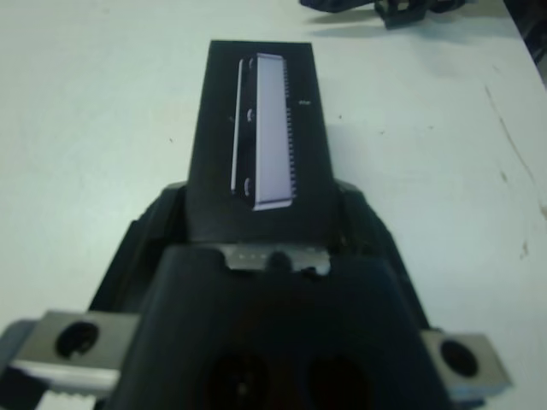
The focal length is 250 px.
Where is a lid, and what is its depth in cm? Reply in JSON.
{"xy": [259, 157], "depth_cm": 10.0}
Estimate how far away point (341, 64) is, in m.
0.208
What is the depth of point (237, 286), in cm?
5.1
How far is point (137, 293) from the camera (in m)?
0.064
